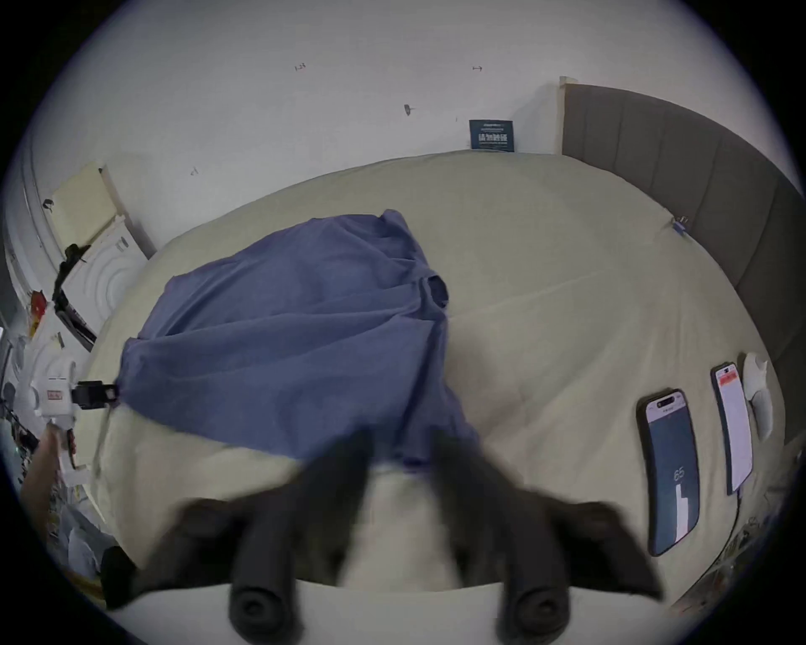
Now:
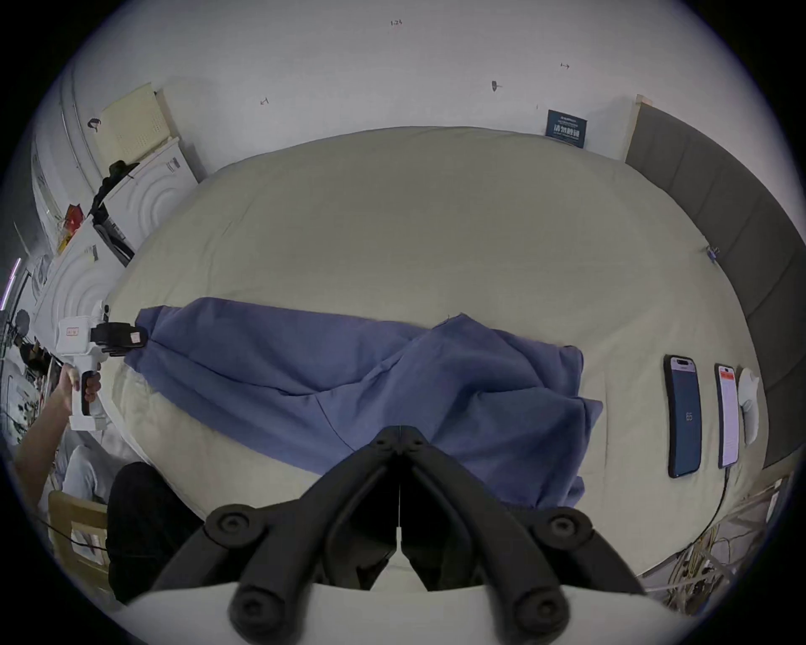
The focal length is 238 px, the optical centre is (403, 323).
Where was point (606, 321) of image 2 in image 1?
[541, 386]
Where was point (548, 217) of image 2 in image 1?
[457, 248]
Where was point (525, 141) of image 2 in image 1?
[449, 159]
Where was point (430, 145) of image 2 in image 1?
[341, 191]
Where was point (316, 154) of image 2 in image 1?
[239, 222]
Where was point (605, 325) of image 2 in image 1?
[539, 393]
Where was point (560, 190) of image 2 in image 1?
[479, 207]
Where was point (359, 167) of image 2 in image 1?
[266, 234]
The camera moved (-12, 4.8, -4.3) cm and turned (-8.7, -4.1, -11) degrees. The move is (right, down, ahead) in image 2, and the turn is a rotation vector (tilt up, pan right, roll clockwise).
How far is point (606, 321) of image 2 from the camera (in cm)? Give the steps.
Same point in image 1: (541, 386)
Lens distortion: too large to triangulate
Estimated depth ~ 20.7 cm
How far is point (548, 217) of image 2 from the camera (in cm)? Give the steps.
Same point in image 1: (457, 248)
Lens distortion: too large to triangulate
Estimated depth ~ 30.8 cm
